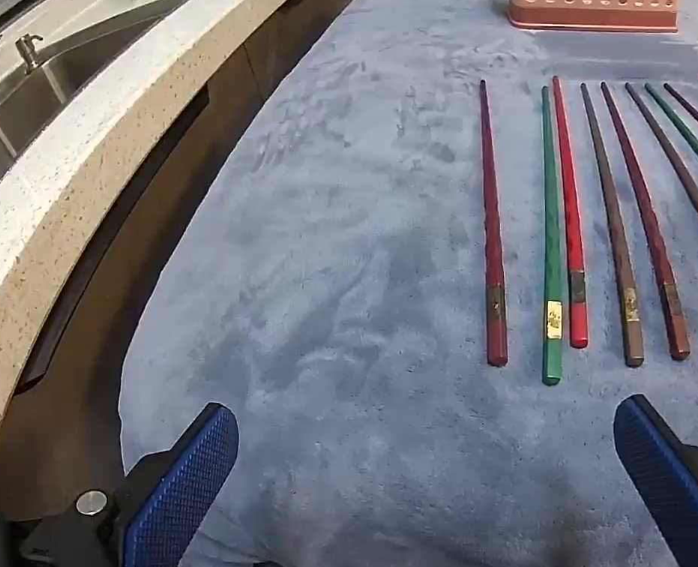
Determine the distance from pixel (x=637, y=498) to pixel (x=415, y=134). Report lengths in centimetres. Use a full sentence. From pixel (x=637, y=498) to pixel (x=415, y=134) it is 25.5 centimetres.
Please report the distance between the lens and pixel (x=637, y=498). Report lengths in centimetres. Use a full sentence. Relative to the camera, pixel (x=637, y=498) sits at a depth of 13.7 centimetres.
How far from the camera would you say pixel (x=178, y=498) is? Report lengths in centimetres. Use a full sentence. Pixel (x=178, y=498) has a depth from the camera of 8.3 centimetres.
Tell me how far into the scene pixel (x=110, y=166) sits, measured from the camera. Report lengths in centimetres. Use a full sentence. The estimated depth of pixel (x=110, y=166) from the camera is 27.9 centimetres.
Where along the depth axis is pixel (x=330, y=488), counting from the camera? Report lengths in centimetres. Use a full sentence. The distance between the lens and pixel (x=330, y=488) is 17.8 centimetres.
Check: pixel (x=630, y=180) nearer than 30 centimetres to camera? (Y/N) Y
